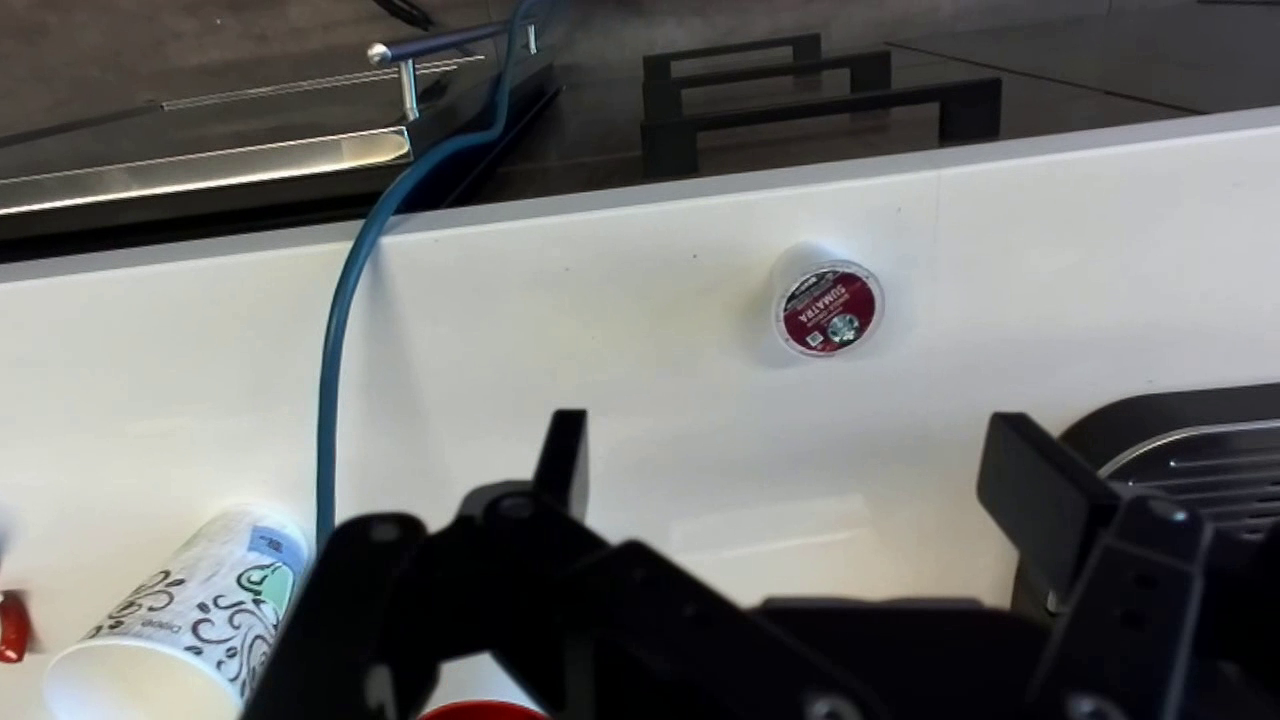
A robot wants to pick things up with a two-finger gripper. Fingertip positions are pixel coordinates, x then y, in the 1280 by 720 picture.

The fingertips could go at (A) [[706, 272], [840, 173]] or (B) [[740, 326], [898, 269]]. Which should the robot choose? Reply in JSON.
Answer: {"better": "B", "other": "slips"}

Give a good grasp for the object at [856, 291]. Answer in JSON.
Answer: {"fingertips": [[748, 321], [882, 248]]}

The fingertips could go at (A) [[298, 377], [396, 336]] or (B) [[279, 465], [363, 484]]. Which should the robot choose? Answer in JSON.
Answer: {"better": "A", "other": "off_balance"}

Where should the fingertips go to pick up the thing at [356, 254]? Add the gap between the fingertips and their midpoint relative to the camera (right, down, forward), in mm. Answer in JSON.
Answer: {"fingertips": [[313, 359], [374, 370]], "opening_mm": 30, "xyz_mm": [-153, 1, 375]}

